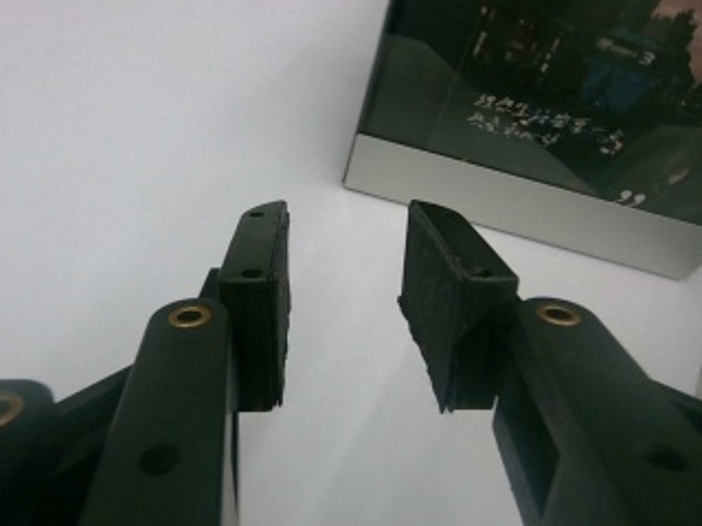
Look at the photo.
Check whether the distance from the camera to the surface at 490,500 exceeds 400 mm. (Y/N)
N

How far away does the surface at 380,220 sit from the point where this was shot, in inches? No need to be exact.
It's roughly 8 in from the lens.

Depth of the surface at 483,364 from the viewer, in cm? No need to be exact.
Around 9 cm.

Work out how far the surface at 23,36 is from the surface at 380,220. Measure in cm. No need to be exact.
Estimated: 21 cm.

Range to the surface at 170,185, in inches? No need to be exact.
Its depth is about 8 in.

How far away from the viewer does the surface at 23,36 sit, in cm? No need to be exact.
Looks like 24 cm.

